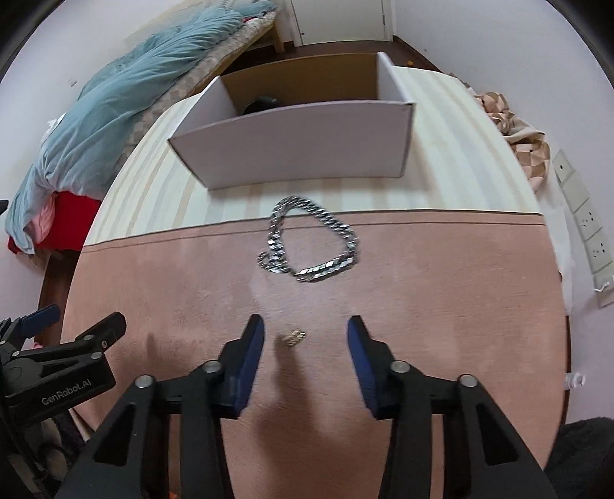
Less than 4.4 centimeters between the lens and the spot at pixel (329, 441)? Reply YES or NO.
NO
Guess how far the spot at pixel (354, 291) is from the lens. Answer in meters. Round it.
Around 0.14 meters.
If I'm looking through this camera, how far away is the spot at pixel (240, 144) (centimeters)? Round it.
I'd say 15 centimeters.
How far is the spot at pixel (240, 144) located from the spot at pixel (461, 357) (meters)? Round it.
Somewhere around 0.21 meters.
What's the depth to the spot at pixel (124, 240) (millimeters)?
It's roughly 212 millimeters from the lens.
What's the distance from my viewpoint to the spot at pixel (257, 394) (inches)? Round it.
Around 5 inches.
